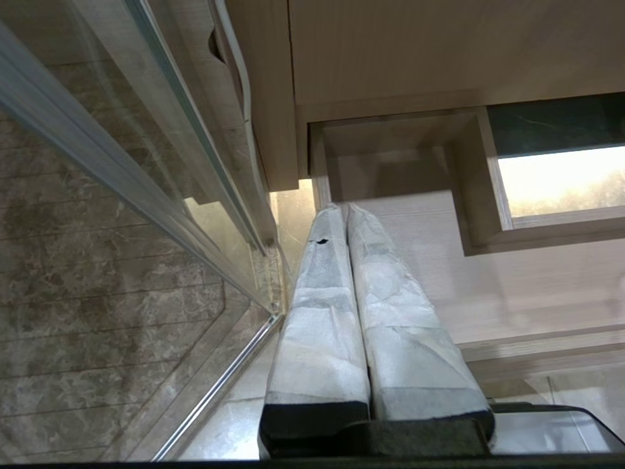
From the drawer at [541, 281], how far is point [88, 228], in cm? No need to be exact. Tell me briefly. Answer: Close to 97 cm.
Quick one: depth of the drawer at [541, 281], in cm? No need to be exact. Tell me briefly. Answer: Estimated at 73 cm.
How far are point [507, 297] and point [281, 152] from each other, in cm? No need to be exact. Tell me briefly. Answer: roughly 45 cm
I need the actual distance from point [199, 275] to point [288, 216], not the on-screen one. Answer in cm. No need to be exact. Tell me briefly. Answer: ~25 cm
